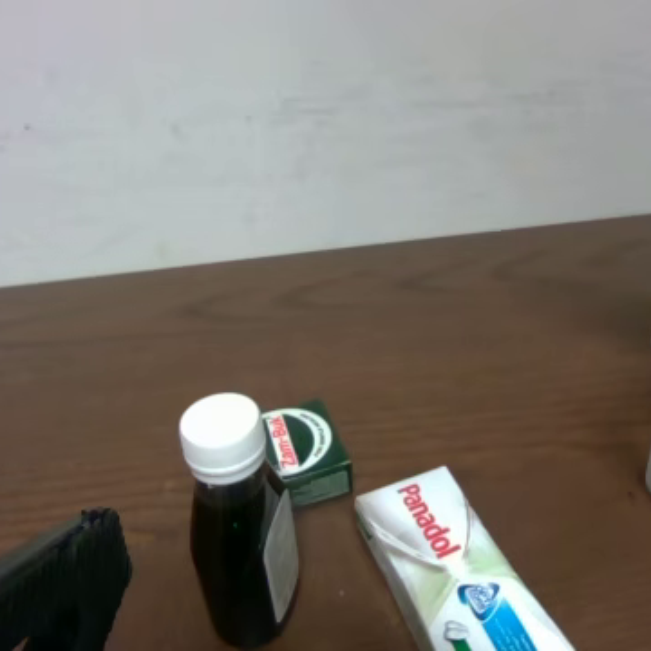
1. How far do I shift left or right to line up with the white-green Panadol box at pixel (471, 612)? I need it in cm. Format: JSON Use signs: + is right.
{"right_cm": 3.2}
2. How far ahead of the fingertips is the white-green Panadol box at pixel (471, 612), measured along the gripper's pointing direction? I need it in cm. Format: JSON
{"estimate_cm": 8.7}
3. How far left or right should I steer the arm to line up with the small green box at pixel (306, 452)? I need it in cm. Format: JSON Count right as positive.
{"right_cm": -4.5}
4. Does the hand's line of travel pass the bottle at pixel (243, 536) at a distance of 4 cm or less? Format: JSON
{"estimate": false}
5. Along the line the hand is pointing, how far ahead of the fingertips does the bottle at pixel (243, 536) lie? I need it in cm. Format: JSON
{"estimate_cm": 9.1}
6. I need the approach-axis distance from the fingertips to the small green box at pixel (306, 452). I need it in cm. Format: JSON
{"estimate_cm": 18.6}
